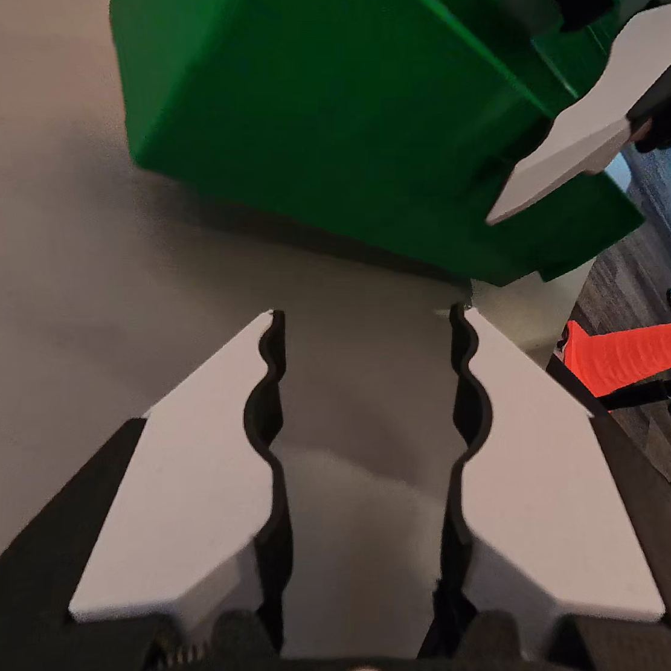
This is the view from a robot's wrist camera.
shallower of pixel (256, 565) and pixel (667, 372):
Pixel (256, 565)
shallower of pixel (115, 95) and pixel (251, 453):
Pixel (251, 453)
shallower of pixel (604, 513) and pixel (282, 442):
Pixel (604, 513)
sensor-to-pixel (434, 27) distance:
5.7 inches
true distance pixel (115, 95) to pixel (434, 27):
6.3 inches
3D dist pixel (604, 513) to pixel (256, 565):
2.0 inches
